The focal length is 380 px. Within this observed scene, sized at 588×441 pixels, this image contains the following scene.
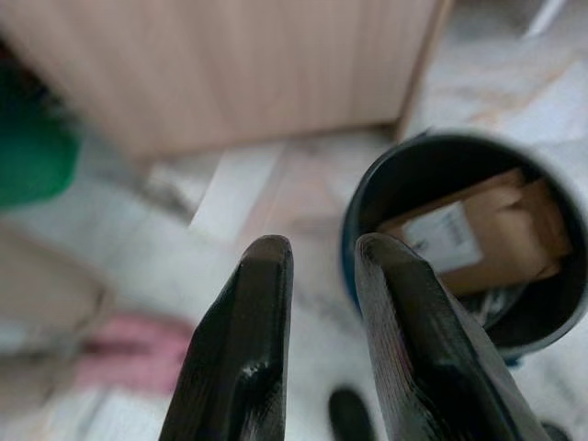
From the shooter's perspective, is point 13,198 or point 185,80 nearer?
point 185,80

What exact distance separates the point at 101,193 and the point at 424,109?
2.492ft

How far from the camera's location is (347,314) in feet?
2.30

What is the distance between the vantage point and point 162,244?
785 millimetres

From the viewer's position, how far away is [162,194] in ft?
2.70

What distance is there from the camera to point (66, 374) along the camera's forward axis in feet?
1.83

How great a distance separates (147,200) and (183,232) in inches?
4.66

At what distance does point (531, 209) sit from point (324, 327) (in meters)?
0.39

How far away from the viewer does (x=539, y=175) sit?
497mm

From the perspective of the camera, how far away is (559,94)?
859 mm

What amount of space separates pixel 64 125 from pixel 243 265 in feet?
3.30

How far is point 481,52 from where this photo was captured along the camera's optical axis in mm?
906

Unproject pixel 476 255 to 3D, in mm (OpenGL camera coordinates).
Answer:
(269, -56, -556)

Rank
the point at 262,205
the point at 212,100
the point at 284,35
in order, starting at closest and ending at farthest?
the point at 284,35, the point at 212,100, the point at 262,205

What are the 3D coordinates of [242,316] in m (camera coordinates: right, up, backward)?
(-0.009, -0.016, -0.062)

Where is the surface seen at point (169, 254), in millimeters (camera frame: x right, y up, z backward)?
(-263, -76, -775)

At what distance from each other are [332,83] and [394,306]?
2.022 feet

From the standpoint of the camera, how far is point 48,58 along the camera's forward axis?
0.51m

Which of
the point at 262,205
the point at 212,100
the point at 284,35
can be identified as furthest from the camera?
the point at 262,205

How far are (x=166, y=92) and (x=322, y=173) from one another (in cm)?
36.5

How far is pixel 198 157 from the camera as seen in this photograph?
84.8 centimetres

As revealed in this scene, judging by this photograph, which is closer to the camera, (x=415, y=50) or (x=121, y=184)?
(x=415, y=50)

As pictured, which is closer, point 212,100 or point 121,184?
point 212,100
